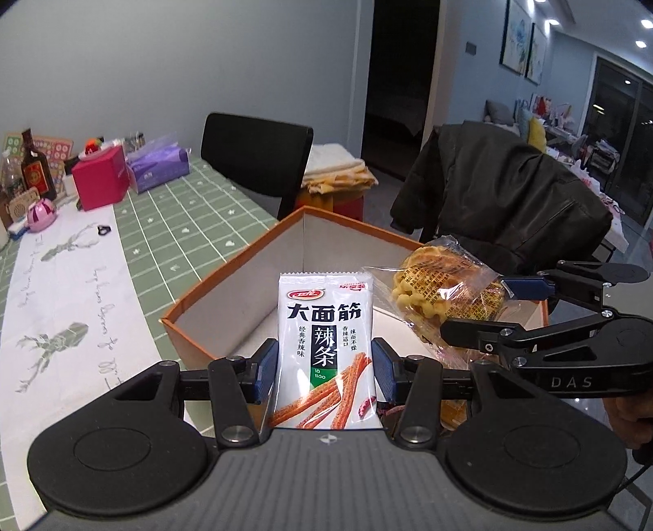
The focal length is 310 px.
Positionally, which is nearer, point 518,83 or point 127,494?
point 127,494

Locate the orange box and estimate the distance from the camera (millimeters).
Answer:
(228, 265), 268 millimeters

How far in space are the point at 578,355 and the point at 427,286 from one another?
0.107 metres

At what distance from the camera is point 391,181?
8.202ft

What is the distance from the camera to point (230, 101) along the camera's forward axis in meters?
0.923

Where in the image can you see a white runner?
(65,293)

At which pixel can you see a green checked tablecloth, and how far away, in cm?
(196, 220), 53.4 cm

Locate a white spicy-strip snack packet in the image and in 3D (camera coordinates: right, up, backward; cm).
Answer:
(324, 339), at (-0.2, -3.3, -15.4)

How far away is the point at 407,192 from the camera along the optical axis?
831mm

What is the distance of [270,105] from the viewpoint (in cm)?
103.6

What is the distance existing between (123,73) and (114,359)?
0.861 meters

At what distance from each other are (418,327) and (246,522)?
173mm

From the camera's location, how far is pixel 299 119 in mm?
1157

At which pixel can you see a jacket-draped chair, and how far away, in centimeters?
(501,192), 55.1 centimeters

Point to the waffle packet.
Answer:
(445, 292)

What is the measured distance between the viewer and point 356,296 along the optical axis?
0.174 metres

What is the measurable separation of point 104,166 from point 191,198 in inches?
9.56

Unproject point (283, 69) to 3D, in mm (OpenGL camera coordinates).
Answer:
(-171, 781, -970)

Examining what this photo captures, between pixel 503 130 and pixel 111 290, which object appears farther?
pixel 503 130

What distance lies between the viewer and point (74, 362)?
0.911ft

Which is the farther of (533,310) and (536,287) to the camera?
(533,310)

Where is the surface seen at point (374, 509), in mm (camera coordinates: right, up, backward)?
(8, -41, -40)

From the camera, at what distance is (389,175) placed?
8.520 feet
